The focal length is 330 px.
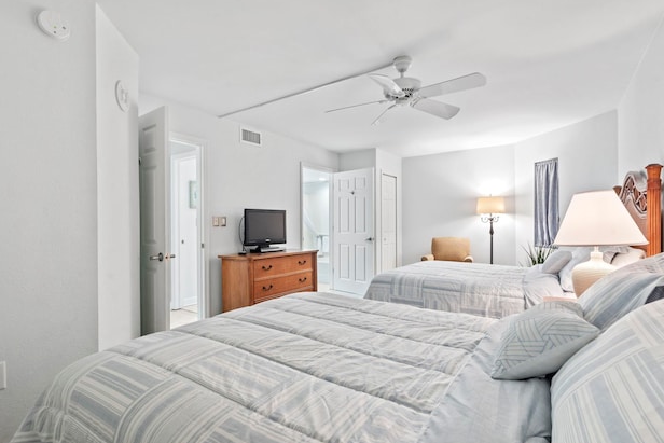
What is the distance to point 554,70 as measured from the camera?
275 centimetres

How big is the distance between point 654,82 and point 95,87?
365 centimetres

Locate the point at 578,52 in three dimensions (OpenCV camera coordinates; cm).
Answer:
(183, -125, 246)

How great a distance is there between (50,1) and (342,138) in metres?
3.58

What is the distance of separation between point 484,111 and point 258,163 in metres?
2.82

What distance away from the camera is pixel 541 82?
298 centimetres

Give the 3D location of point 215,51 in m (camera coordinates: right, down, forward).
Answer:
(-0.85, -1.24, 2.46)

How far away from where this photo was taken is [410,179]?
20.6 feet

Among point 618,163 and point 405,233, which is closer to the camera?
point 618,163

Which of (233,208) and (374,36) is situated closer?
(374,36)

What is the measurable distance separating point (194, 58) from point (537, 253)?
4.97 meters

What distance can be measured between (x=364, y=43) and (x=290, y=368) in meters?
2.13

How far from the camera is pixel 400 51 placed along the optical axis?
7.95 ft

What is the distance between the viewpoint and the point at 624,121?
3262mm

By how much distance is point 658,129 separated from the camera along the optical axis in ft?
7.30

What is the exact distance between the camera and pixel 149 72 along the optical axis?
281 cm

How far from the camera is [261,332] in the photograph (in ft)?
4.75

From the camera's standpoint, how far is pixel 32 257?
173 cm

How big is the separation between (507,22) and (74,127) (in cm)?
265

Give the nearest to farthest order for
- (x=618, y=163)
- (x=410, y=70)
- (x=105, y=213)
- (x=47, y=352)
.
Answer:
(x=47, y=352) → (x=105, y=213) → (x=410, y=70) → (x=618, y=163)

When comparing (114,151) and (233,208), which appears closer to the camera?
(114,151)

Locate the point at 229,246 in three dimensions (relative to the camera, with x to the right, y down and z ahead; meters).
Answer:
(-1.24, 0.30, 4.06)

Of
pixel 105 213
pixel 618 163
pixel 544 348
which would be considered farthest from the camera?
pixel 618 163
